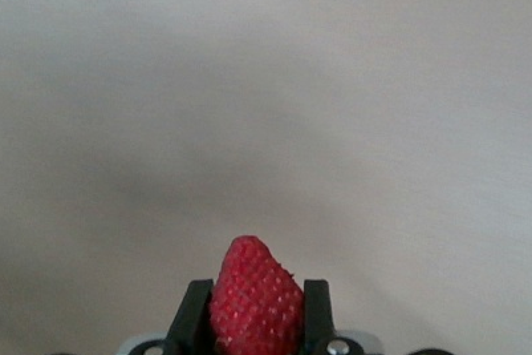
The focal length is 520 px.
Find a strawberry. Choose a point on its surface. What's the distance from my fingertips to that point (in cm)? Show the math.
Where the fingertips would meet: at (258, 307), depth ≈ 16.4 cm
Strawberry: at (256, 322), depth ≈ 13.2 cm
Forward = object depth - fingertip depth = 13.2 - 16.4 = -3.2 cm
Right of the fingertips ≈ 0.2 cm
Down from the fingertips ≈ -0.8 cm
Distance = √(forward² + right² + down²) = √((-3.2)² + 0.2² + (-0.8)²) = 3.3 cm
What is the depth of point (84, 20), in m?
0.27
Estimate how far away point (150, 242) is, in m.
0.26
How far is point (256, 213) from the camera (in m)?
0.25
